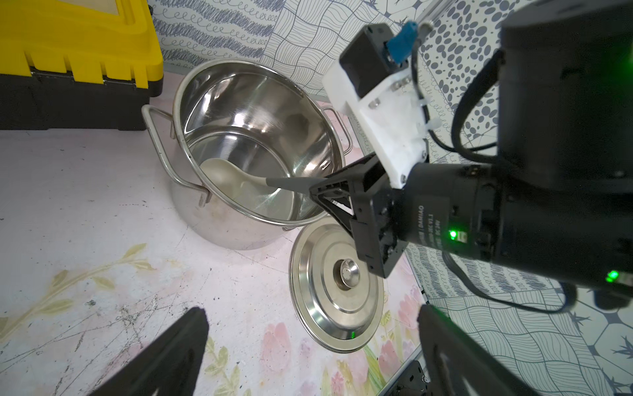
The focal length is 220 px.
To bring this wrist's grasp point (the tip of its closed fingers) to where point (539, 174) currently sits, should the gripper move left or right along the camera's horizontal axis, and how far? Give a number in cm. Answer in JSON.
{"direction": "right", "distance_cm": 9.6}

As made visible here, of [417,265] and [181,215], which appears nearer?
[181,215]

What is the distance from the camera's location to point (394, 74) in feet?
0.43

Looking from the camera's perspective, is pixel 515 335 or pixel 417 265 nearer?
pixel 515 335

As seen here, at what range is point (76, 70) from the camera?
0.24 metres

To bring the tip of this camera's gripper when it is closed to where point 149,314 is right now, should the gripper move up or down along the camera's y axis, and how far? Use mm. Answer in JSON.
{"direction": "down", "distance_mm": 105}

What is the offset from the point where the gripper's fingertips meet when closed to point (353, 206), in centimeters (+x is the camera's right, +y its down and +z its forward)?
(2.8, -4.2, 5.5)

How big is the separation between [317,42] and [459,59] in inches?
14.72

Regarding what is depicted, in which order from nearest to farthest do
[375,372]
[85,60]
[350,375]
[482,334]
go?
[85,60] → [350,375] → [375,372] → [482,334]

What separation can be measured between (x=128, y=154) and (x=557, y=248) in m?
0.50

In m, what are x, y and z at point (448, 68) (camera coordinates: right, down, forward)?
(0.372, -0.316, 0.601)

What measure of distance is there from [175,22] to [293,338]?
0.59 meters

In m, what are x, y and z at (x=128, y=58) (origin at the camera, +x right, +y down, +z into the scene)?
(-0.216, -0.148, 0.260)

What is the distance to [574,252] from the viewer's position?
0.10 m

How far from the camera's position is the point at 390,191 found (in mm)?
151

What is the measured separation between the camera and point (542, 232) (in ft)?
0.35

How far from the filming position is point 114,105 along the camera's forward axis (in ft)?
1.02

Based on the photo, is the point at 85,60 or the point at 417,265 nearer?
the point at 85,60

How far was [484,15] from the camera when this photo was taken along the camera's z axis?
0.53 metres

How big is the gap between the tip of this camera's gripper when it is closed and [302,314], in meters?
0.36

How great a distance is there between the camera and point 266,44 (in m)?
0.53

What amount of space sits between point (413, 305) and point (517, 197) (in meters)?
0.59

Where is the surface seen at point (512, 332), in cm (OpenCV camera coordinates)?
(49.9, 32.5, 55.0)

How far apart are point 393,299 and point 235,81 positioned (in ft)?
1.91

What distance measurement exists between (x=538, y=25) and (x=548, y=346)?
2.405 ft

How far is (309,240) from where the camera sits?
48.6 cm

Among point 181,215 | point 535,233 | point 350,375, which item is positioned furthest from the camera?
point 350,375
